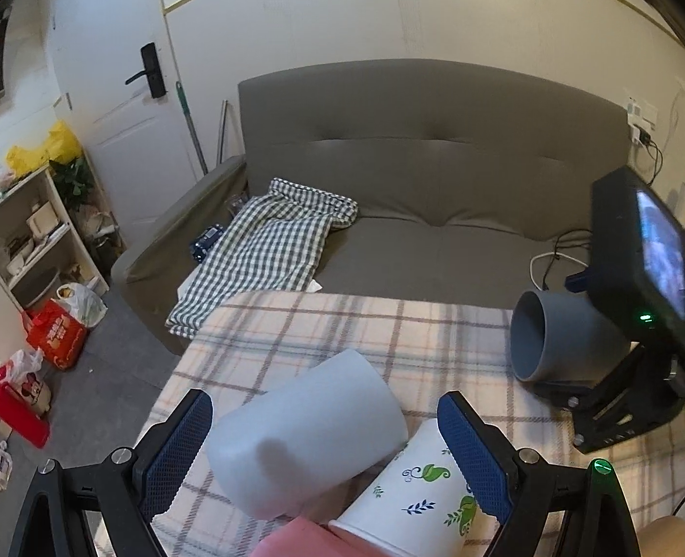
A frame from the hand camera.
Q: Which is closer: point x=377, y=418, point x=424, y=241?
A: Point x=377, y=418
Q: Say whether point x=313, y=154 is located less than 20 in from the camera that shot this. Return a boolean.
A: False
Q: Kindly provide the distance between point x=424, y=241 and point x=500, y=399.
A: 22.5 in
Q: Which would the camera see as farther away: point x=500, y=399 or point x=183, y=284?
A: Point x=183, y=284
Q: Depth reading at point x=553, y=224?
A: 26.9 in
